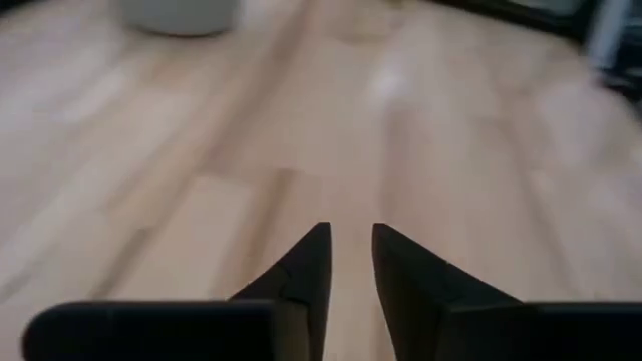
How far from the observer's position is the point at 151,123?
9.69 inches

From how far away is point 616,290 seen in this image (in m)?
0.23

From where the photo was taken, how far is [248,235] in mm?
199

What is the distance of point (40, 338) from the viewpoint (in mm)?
36

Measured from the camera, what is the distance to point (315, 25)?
422 mm

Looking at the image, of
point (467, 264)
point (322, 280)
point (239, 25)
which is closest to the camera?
point (322, 280)

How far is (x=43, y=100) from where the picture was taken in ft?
0.79

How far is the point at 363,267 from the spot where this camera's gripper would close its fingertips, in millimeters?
97

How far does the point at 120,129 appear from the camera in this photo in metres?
0.24

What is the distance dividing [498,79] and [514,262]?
288 millimetres

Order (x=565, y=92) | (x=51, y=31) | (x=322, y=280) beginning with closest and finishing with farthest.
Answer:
(x=322, y=280)
(x=51, y=31)
(x=565, y=92)

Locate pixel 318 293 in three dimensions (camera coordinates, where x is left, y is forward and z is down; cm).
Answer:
(0.1, 7.0, 2.4)

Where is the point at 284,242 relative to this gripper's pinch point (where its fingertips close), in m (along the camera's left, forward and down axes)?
(0.034, 0.091, 0.017)

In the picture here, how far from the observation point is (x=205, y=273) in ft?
0.58

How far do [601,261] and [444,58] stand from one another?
0.30m

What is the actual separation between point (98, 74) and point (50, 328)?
30.8 centimetres

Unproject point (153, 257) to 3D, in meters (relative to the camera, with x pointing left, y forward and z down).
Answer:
(0.094, 0.179, 0.041)

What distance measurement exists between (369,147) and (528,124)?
0.20m

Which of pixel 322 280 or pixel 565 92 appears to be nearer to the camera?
pixel 322 280

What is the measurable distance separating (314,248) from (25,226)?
0.18 metres

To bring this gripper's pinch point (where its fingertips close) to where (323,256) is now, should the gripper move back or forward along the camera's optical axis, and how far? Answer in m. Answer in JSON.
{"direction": "back", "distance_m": 0.028}

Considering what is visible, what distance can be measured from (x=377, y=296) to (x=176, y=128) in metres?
0.19

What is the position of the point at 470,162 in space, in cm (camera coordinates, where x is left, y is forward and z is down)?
(-13.2, 29.0, -1.8)

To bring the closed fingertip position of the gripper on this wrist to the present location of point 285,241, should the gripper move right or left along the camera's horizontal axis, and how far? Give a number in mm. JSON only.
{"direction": "left", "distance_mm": 34}

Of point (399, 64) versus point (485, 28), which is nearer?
point (399, 64)

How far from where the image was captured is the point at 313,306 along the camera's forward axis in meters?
0.07

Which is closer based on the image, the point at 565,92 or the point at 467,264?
the point at 467,264
